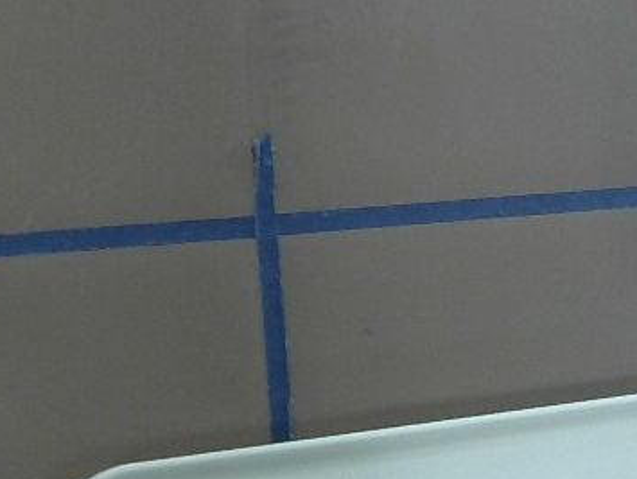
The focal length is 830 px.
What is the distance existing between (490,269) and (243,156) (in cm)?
12.2

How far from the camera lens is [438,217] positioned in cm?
37.6

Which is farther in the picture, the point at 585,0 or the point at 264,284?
the point at 585,0

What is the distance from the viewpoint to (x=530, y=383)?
14.51 inches

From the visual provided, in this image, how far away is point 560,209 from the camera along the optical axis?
38.3 cm

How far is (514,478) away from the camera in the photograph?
1.179ft

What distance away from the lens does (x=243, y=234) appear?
1.200ft

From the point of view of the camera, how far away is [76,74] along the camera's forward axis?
1.211 ft

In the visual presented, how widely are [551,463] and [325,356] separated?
0.366 ft

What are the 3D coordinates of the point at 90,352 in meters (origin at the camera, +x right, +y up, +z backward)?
(-0.094, -0.047, -0.352)

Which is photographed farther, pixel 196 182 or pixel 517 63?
pixel 517 63

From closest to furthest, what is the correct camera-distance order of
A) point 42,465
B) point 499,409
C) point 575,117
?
point 42,465 < point 499,409 < point 575,117

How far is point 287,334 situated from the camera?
0.361 metres

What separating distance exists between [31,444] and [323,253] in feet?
0.466

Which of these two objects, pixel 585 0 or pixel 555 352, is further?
pixel 585 0

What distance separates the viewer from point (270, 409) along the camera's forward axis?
1.165ft

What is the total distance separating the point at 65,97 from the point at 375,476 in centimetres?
20.9

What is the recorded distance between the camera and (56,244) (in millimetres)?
358

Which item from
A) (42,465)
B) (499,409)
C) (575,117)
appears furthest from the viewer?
(575,117)

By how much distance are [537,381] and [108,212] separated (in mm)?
202

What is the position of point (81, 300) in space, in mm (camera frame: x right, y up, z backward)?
(-98, -25, -355)

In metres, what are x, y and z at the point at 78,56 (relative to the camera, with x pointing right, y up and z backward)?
(-0.103, 0.079, -0.370)

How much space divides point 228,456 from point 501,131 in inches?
7.47
